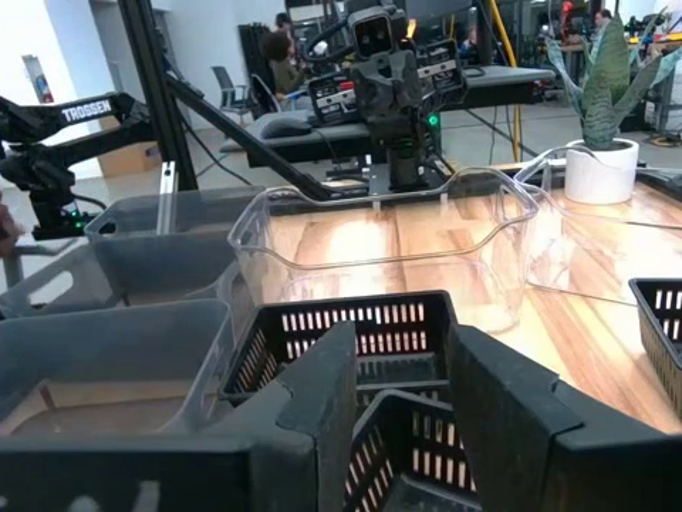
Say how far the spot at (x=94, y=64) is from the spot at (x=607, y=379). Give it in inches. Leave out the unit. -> 191.1
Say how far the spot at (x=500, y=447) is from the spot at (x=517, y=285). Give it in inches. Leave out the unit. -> 16.0
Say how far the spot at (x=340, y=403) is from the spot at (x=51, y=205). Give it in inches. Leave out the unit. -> 32.4
